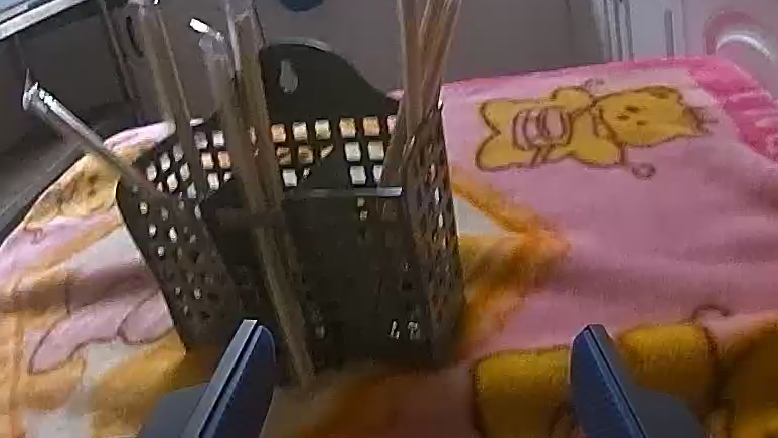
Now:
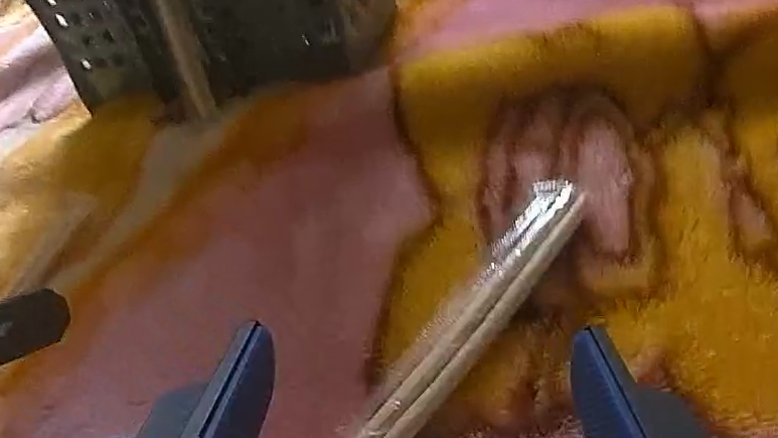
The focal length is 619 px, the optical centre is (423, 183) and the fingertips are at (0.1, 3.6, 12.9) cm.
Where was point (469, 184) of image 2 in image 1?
out of view
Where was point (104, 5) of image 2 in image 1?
[216, 272]
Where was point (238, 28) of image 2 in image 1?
[337, 313]
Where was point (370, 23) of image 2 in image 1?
[448, 317]
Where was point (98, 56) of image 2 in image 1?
[202, 309]
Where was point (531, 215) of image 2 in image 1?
out of view
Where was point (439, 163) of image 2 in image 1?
out of view
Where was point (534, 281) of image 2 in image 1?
out of view
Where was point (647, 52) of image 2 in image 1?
[671, 368]
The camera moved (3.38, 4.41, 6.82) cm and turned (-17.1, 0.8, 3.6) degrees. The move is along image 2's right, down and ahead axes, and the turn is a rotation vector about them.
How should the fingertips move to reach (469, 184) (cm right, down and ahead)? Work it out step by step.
In image 1: out of view, so can't triangulate
Depth ≈ 19.9 cm
Right of the camera = (x − centre x) × depth / focal length = (469 − 423) × 19.9 / 619 = 1.5 cm
Down from the camera = (y − centre y) × depth / focal length = (184 − 183) × 19.9 / 619 = 0.0 cm
From the fingertips = (right, down, depth) − fingertips = (1.5, 0.0, 19.9) − (0.1, 3.6, 12.9) = (1.4, -3.6, 7.0) cm
Between the fingers? no
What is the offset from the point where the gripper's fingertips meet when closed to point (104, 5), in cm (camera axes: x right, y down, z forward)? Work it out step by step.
In image 1: (216, 272)
Lens distortion: too large to triangulate
Depth ≈ 25.7 cm
Right of the camera ≈ -15.1 cm
Down from the camera ≈ -8.5 cm
From the fingertips = (right, down, depth) − fingertips = (-15.1, -8.5, 25.7) − (0.1, 3.6, 12.9) = (-15.2, -12.1, 12.8) cm
Between the fingers? no
